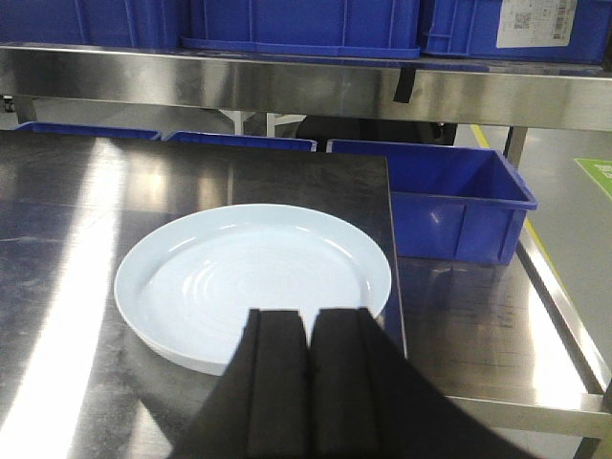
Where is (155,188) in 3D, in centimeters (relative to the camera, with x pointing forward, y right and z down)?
(48.8, -15.5, -2.5)

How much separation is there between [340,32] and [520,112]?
0.302 m

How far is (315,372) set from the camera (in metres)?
0.089

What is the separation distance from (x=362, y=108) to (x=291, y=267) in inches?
10.49

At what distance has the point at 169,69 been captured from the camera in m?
0.548

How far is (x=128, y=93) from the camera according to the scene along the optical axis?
57.3cm

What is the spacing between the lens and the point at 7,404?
25.0 centimetres

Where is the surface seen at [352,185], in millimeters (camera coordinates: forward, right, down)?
(509, 51, -31)

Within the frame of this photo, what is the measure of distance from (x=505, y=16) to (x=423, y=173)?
0.420 metres

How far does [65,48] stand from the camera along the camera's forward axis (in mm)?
582

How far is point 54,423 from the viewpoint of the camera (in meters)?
0.241

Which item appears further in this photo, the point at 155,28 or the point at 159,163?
the point at 155,28

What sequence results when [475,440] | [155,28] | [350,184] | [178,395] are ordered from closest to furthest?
[475,440]
[178,395]
[350,184]
[155,28]

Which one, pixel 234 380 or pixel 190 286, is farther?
pixel 190 286

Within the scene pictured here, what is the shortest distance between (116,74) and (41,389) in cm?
40.7

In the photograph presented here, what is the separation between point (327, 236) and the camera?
0.383 metres

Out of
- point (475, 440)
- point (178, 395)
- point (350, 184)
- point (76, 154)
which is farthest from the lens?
point (76, 154)

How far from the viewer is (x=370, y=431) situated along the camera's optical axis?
0.074 m

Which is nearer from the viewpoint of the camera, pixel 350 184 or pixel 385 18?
pixel 350 184

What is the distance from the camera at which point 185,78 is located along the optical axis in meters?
0.553

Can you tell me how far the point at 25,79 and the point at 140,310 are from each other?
431 mm

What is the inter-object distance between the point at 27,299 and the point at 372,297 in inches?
9.30

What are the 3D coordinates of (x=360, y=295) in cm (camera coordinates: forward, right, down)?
(32.5, 3.8, 5.7)
